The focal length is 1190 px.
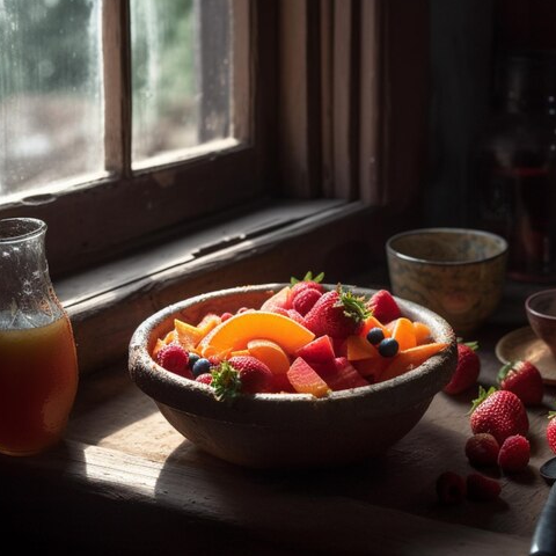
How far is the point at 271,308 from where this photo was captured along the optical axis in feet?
4.19

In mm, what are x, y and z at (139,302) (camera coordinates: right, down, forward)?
(-164, 29, 1412)

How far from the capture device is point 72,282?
144 cm

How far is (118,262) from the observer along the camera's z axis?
1521mm

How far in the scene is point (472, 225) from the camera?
6.45 ft

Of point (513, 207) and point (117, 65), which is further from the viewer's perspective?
point (513, 207)

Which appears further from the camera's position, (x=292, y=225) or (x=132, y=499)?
(x=292, y=225)

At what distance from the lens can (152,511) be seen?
3.63 ft

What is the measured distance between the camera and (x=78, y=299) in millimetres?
1361

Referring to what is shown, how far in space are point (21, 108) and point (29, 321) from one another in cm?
37

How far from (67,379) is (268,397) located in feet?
0.75

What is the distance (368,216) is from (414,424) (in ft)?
2.19

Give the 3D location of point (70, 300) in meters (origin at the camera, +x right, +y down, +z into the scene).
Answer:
(-0.24, 0.03, 1.36)

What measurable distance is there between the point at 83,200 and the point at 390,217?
1.81ft

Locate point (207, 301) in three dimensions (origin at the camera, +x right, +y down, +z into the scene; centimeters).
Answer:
(-8, 3, 131)

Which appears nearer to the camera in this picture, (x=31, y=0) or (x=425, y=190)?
(x=31, y=0)

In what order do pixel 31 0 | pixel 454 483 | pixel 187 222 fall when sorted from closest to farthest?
pixel 454 483
pixel 31 0
pixel 187 222

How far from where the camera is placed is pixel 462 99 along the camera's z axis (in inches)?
78.4

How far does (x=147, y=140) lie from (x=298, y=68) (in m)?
0.28

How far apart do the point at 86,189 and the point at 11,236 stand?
33 centimetres

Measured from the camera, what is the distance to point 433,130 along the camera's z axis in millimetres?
1945

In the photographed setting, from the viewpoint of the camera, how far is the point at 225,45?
5.71 ft

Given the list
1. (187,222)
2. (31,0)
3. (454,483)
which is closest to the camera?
(454,483)
